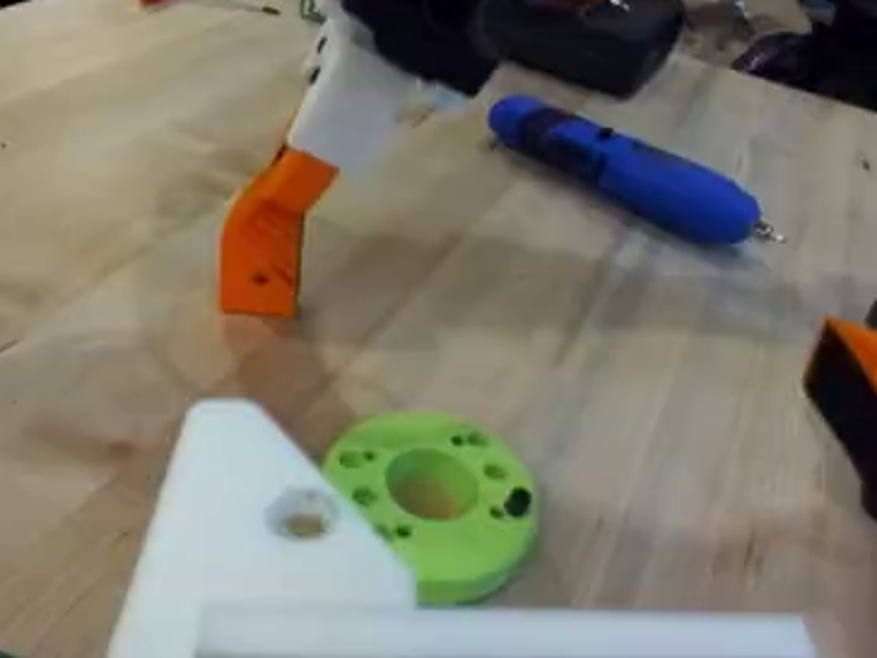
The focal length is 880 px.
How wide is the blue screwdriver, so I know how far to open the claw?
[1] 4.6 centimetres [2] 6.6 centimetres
1
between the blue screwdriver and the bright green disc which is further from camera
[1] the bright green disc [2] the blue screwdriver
2
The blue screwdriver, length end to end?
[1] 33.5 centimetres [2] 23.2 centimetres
2
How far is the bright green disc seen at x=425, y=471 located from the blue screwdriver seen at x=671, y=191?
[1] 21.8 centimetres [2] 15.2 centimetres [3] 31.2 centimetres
3
